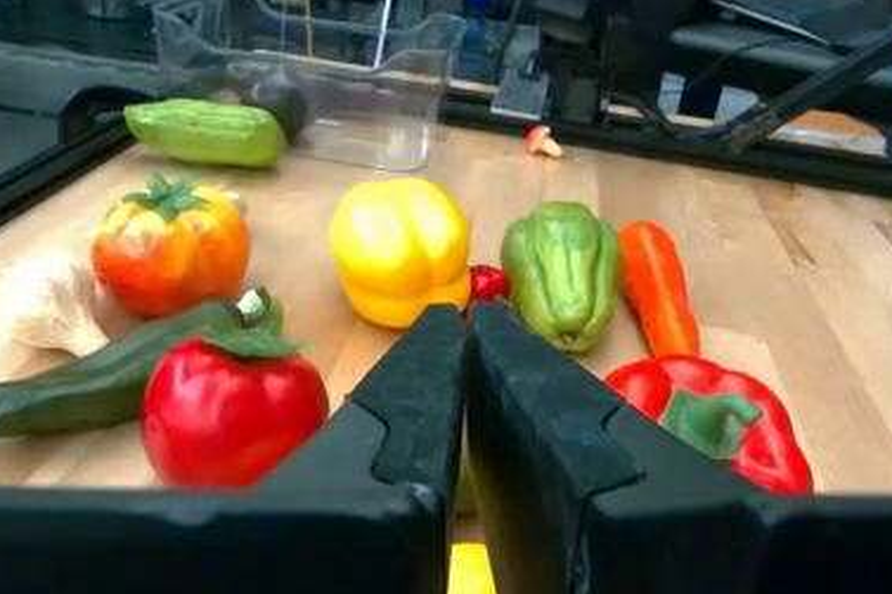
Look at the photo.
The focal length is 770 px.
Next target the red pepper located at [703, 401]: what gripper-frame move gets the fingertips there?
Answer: 9.6 centimetres to the right / 10.2 centimetres down / 13.1 centimetres forward
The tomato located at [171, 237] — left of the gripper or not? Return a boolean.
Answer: true
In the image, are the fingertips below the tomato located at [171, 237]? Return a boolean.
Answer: true
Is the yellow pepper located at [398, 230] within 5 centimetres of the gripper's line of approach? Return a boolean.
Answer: false
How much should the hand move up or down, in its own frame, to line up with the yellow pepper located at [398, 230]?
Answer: 9.9 centimetres down
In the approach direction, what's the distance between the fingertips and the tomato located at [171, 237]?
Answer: 26.4 centimetres
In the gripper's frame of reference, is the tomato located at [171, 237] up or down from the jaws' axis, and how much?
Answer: 9.6 centimetres down
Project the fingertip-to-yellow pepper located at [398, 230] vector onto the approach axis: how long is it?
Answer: 28.1 centimetres
